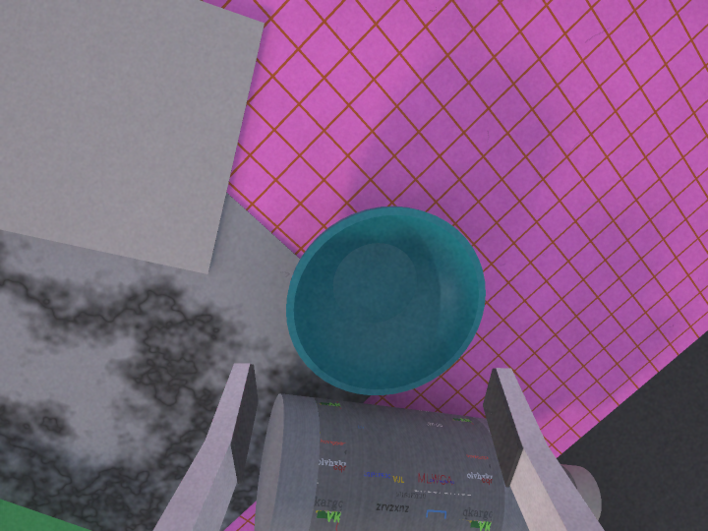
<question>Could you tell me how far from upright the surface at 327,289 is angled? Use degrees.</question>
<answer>54°.</answer>
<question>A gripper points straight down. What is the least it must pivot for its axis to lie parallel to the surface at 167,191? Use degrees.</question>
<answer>90°.</answer>
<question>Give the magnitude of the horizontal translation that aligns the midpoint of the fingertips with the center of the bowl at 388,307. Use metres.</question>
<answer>0.02 m.</answer>
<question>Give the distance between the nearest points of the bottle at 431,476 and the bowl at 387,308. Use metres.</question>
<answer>0.01 m.</answer>
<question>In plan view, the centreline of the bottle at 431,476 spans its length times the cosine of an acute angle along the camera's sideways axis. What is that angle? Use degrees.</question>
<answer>14°.</answer>
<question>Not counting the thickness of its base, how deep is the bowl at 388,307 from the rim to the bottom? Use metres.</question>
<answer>0.03 m.</answer>
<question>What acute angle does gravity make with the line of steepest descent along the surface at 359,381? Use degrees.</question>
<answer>12°.</answer>
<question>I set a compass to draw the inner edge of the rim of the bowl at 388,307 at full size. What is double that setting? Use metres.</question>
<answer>0.08 m.</answer>
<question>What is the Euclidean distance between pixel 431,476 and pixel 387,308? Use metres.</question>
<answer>0.07 m.</answer>
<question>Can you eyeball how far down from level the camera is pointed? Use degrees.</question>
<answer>69°.</answer>
